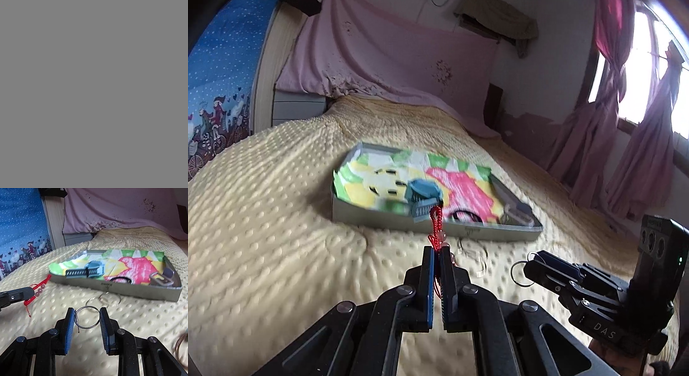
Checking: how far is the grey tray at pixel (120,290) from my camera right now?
Around 22.3 centimetres.

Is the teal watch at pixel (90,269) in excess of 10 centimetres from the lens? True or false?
True.

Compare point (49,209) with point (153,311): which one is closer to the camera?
Point (153,311).

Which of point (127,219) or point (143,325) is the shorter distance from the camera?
Point (143,325).

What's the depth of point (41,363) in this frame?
Around 4.2 centimetres.

